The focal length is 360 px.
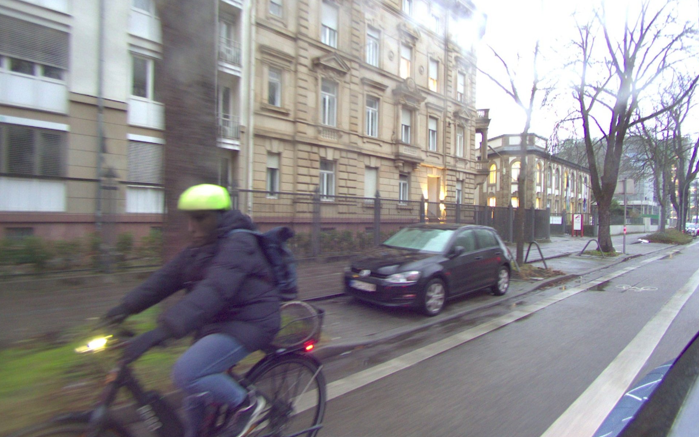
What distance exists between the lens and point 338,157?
18441mm

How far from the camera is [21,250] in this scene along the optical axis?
6.32 meters

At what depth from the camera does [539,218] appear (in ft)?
71.1

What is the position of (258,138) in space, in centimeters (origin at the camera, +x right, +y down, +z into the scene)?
(-392, -334, 1561)

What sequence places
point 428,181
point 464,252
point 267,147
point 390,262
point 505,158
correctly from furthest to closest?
point 505,158 > point 428,181 > point 267,147 > point 464,252 > point 390,262

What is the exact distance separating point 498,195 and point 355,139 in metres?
24.1

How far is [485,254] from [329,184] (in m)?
12.6

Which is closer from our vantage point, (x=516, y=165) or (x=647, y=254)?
(x=647, y=254)

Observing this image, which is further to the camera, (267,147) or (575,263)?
(267,147)

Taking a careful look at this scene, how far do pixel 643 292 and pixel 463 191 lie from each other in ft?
64.8

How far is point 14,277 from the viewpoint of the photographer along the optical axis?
6.95 m

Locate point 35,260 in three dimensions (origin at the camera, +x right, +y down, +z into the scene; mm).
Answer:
(-5460, 700, 6276)

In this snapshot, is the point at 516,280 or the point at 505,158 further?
the point at 505,158

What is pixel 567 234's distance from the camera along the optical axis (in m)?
29.5

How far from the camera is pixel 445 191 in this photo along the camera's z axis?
25.2 metres

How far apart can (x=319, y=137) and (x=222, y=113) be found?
13.8 metres

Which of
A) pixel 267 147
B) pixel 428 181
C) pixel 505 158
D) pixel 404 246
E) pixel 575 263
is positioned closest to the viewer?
pixel 404 246

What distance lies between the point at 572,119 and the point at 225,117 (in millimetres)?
16174

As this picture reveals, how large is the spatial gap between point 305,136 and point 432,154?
34.8ft

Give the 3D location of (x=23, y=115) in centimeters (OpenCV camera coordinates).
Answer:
(-951, -290, 1048)

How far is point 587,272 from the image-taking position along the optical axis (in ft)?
36.4

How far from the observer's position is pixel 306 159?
674 inches

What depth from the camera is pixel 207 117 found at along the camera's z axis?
12.3 ft
